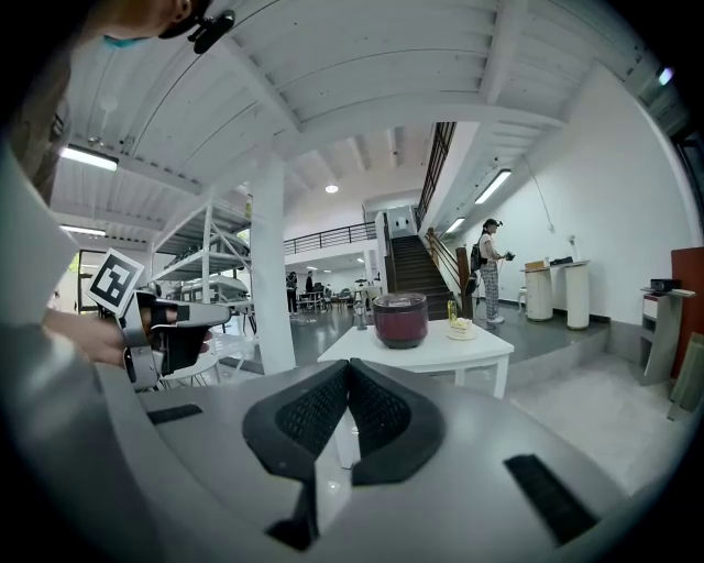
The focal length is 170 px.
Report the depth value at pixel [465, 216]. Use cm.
Approximately 416.0 centimeters.
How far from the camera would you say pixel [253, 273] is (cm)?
I'd say 141.1 centimeters.
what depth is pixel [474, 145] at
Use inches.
Around 57.3 inches.
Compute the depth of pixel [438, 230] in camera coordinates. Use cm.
502.8 centimeters from the camera.
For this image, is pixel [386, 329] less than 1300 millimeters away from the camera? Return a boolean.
True
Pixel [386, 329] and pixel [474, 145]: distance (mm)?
They're about 2463 millimeters apart.
